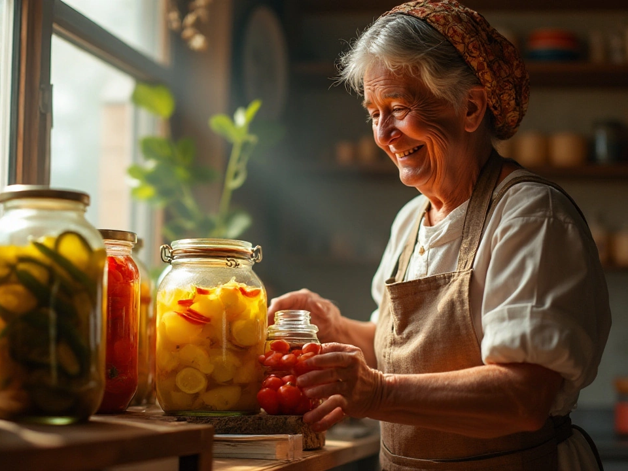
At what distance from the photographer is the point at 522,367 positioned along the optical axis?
1.10 m

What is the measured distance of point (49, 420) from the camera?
830 millimetres

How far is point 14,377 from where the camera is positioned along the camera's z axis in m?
0.82

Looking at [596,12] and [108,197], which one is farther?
[596,12]

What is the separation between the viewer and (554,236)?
1166mm

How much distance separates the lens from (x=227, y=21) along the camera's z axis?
2.87m

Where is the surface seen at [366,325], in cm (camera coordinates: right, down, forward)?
(11, 19, 165)

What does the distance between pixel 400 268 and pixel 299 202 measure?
216 centimetres

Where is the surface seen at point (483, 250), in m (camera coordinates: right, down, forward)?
(0.28, 0.02, 1.25)

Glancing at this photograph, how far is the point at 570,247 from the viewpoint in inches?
46.0

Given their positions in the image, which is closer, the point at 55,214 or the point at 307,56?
the point at 55,214

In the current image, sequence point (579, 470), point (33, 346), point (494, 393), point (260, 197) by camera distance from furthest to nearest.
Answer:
point (260, 197), point (579, 470), point (494, 393), point (33, 346)

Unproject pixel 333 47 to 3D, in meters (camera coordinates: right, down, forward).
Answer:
(0.10, -0.90, 3.69)

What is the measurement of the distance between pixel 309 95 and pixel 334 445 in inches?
98.4

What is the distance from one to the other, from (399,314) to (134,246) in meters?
0.51

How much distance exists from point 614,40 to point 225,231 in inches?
78.0

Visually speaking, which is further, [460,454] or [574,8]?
[574,8]

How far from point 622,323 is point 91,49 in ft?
8.25

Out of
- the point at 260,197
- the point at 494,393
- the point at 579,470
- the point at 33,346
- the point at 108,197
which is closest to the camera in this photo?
the point at 33,346

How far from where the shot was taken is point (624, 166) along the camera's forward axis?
3238 millimetres

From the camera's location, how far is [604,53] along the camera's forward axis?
3.36 meters

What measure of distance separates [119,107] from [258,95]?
28.9 inches

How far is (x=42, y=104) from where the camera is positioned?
5.57 ft
